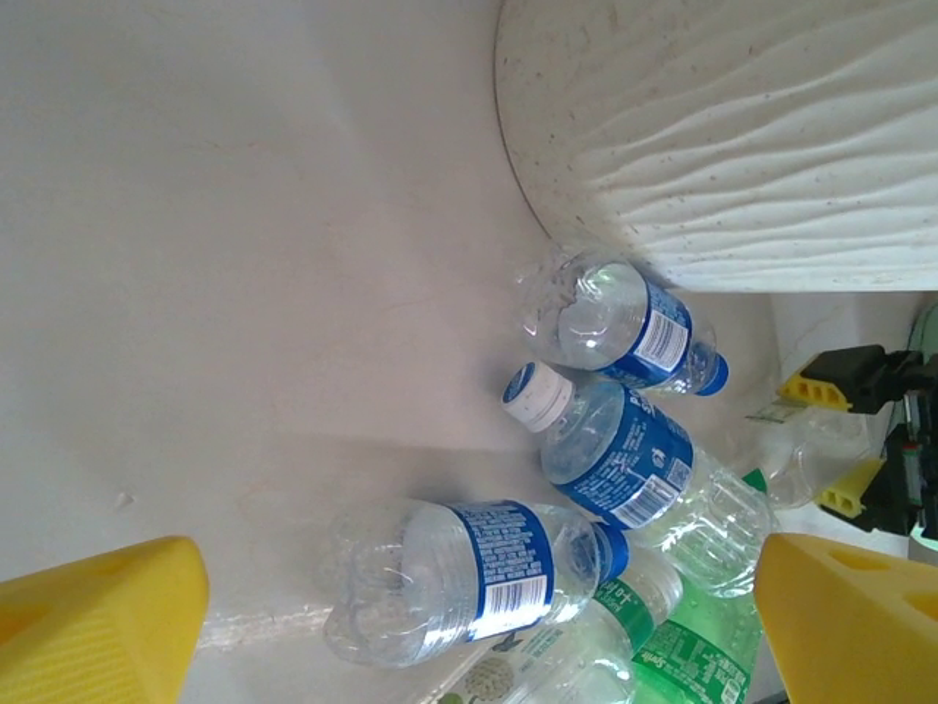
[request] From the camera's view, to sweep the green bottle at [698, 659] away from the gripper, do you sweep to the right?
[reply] yes
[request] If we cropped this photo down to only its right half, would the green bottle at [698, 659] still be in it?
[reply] yes
